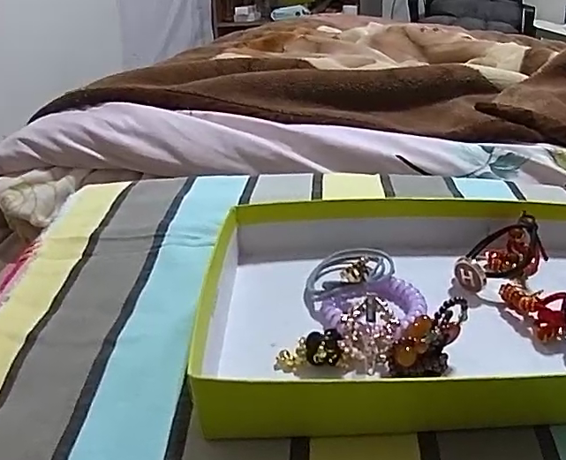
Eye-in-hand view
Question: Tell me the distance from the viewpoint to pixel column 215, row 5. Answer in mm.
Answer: 2452 millimeters

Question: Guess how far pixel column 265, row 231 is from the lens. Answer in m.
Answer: 0.329 meters

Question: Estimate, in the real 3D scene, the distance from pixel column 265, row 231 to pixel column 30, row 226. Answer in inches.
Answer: 17.6 inches

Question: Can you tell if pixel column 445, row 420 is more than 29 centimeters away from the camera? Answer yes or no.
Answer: No

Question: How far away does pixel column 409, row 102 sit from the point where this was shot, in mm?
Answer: 780 millimeters

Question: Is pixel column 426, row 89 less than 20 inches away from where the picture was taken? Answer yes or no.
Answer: No

